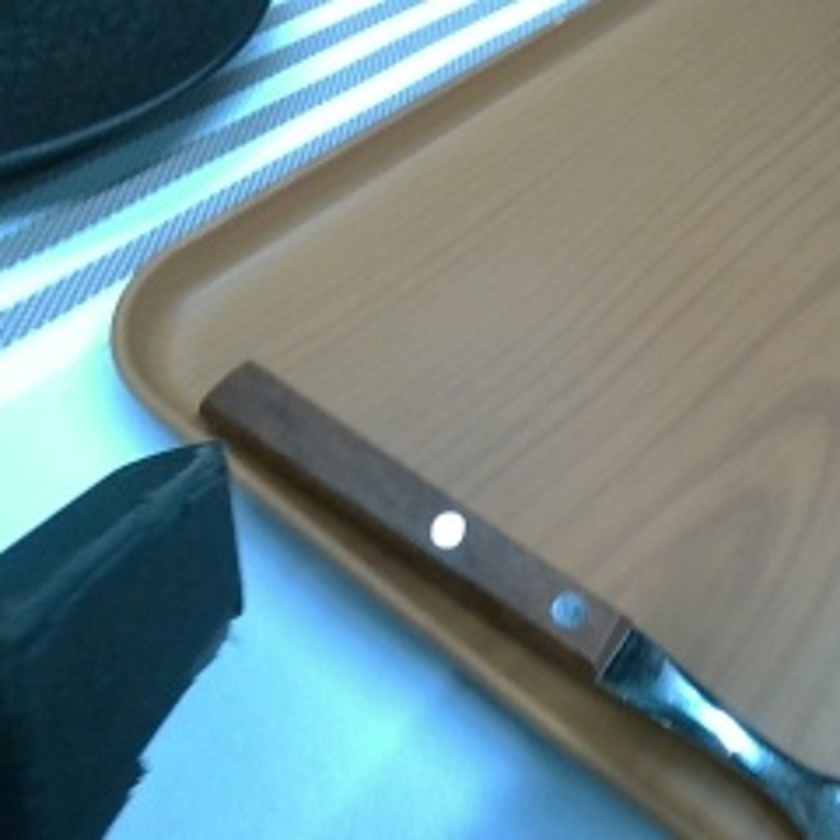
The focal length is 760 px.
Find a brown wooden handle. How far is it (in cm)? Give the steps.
Location: (285, 432)
Edges: (218, 387), (611, 655)
Size in the image = sqrt((611 - 218)^2 + (655 - 387)^2) = 476 px
Physical size: about 9.7 cm
Depth = focal length * physical size / size in the image = 760 * 9.7 / 476 = 15.5 cm
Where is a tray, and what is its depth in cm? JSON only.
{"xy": [778, 250], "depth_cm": 22.2}
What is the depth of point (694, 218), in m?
0.225
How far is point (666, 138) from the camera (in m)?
0.248
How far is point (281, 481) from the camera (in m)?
0.156
